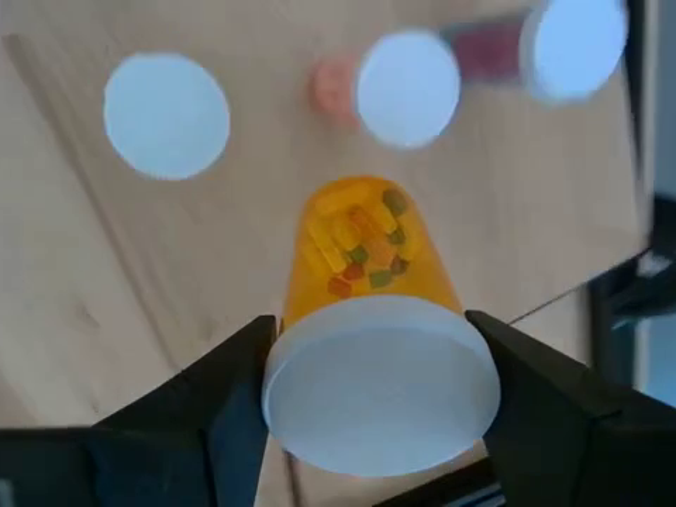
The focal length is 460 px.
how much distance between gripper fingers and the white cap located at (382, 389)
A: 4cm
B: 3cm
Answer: B
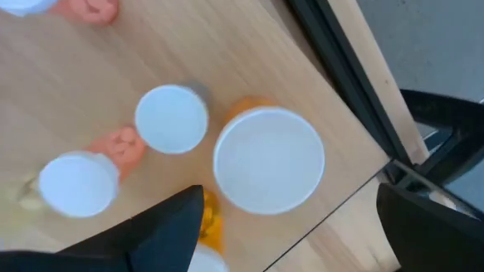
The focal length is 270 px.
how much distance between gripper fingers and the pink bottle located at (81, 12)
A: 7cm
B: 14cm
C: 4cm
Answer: B
